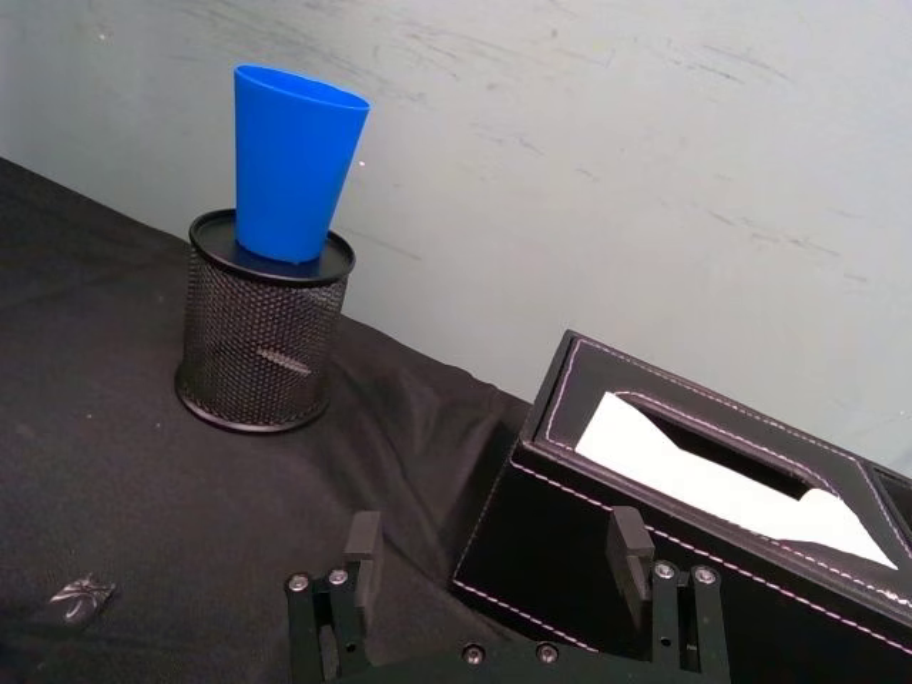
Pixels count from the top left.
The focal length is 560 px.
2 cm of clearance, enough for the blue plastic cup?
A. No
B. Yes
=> A
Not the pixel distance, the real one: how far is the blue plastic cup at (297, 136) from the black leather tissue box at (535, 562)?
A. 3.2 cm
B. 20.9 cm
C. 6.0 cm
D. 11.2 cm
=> B
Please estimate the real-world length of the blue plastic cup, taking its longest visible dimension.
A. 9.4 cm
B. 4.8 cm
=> A
